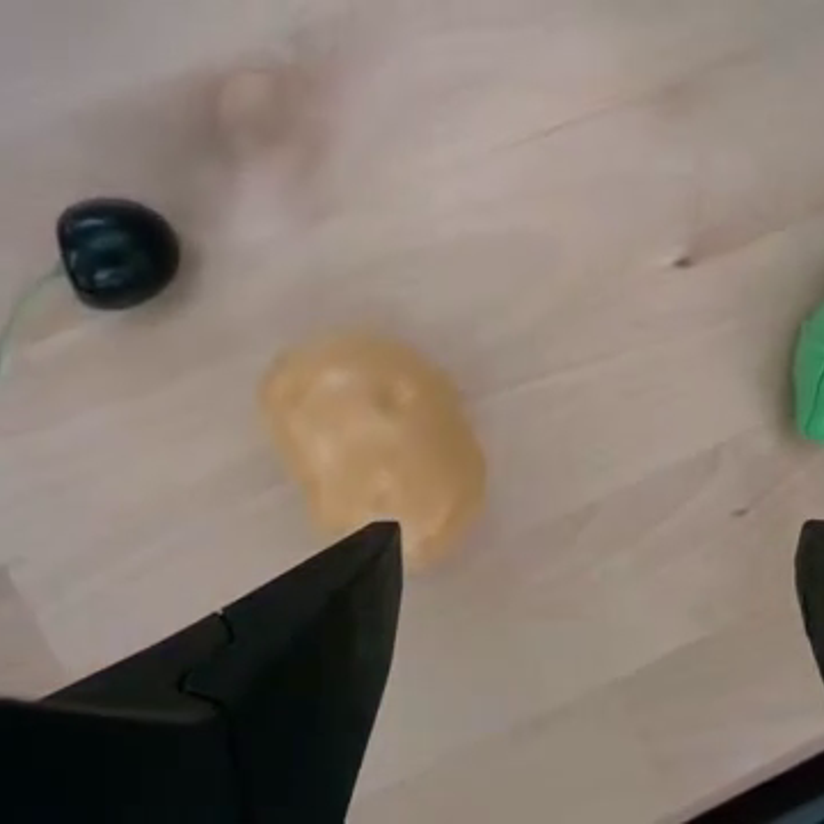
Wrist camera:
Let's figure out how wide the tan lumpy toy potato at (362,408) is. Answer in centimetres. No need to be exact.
4 cm.
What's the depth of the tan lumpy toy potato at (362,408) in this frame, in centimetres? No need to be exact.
15 cm.
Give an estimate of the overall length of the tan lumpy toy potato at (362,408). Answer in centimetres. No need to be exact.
5 cm.
